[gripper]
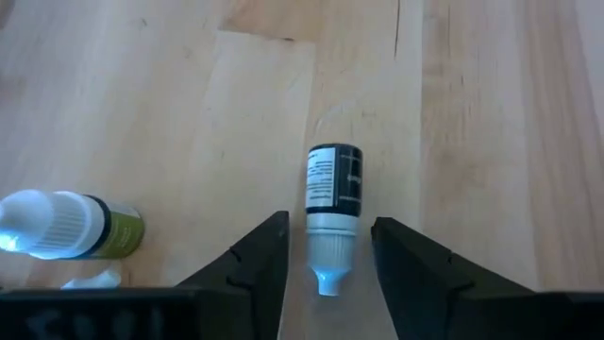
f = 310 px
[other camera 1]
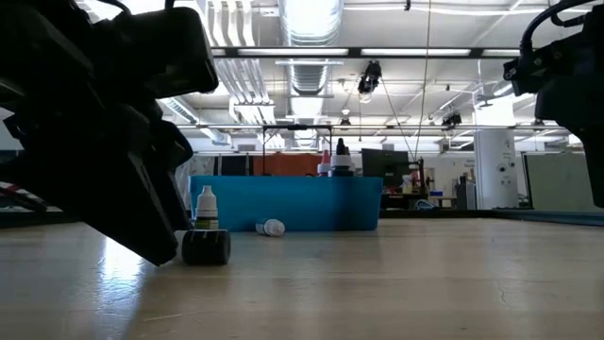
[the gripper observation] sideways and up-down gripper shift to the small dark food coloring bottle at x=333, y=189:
left by 0.1 cm, then up by 1.6 cm
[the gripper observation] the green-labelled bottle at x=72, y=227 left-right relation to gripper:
left
